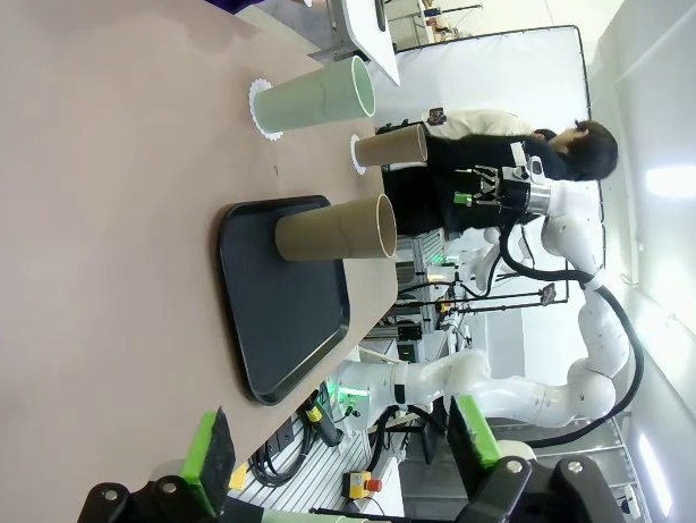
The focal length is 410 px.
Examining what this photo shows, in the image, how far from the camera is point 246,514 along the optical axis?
0.623m

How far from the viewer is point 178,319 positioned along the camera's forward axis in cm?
39.2

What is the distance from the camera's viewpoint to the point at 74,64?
10.88 inches

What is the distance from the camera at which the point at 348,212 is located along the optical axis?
52.8 centimetres

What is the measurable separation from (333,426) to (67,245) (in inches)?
30.67

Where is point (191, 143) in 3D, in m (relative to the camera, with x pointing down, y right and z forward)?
(-0.133, -0.176, 0.427)

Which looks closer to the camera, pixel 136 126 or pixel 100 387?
pixel 100 387

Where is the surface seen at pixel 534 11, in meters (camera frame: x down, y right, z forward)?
(-2.958, 2.202, 3.874)

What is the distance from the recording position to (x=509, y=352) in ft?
7.960

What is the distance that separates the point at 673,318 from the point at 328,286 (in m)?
3.303

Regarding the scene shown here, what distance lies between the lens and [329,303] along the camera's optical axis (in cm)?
72.5

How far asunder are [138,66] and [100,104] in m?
0.072

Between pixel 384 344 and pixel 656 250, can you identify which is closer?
pixel 384 344

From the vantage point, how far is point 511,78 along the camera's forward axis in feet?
9.812

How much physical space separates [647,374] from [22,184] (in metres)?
4.308

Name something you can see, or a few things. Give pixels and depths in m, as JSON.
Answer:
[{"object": "cups", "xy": [336, 226], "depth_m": 0.531}]

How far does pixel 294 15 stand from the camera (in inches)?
106.48

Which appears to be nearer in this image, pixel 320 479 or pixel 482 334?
pixel 320 479
